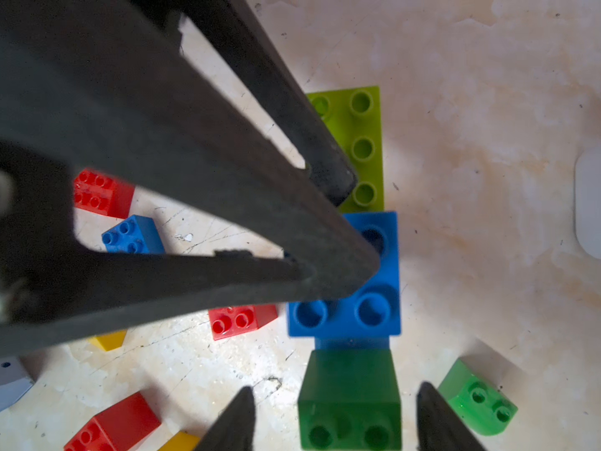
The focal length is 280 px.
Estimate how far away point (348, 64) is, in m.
0.221
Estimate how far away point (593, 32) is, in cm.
19.9
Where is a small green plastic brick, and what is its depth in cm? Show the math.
Location: (348, 403)
Edges: (298, 401), (400, 400)
Size in pixels = √((400 − 298)² + (401 − 400)²) = 102 px
Real size ≈ 3.0 cm
Distance from the camera = focal length × real size / size in pixels = 280 × 3.0 / 102 = 8.2 cm
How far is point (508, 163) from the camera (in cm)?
20.1
